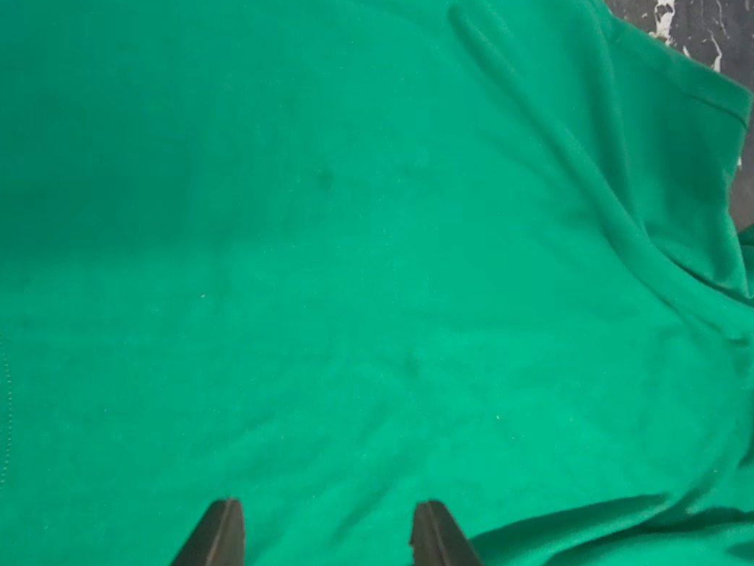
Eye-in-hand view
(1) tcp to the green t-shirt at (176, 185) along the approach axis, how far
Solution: around 140 millimetres
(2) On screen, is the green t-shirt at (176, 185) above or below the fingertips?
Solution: above
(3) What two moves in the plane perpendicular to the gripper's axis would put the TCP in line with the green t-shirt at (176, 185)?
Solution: 69 millimetres left, 16 millimetres up
